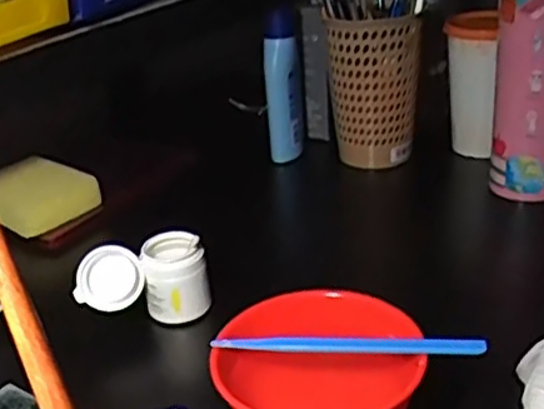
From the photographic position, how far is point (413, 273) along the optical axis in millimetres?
756

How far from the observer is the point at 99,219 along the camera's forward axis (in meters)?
0.66

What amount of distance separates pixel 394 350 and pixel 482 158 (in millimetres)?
366

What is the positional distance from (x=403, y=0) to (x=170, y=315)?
0.38m

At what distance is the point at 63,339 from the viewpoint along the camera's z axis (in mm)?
517

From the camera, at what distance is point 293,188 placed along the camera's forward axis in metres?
0.77

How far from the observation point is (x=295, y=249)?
814mm

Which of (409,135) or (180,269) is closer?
(180,269)

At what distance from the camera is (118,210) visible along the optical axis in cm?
84.4

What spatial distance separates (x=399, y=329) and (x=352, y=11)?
1.075ft

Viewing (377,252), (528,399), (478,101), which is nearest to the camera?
(528,399)

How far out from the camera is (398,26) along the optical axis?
64.5 centimetres

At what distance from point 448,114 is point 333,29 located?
0.516ft

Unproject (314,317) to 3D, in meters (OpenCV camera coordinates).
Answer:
(0.024, 0.065, 0.431)

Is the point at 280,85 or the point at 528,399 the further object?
the point at 280,85

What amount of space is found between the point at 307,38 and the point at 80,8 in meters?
0.28

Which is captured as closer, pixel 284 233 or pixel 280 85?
pixel 280 85

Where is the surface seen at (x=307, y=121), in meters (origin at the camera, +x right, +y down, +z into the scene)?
(0.036, -0.085, 0.775)

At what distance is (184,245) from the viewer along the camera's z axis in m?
0.52

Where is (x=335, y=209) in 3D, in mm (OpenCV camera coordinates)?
(65, 5, 764)

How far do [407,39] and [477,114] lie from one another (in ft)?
0.31

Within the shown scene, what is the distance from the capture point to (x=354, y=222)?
75.7 cm

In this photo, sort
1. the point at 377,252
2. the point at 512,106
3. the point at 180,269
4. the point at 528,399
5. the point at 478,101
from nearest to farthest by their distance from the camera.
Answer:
1. the point at 528,399
2. the point at 180,269
3. the point at 512,106
4. the point at 478,101
5. the point at 377,252
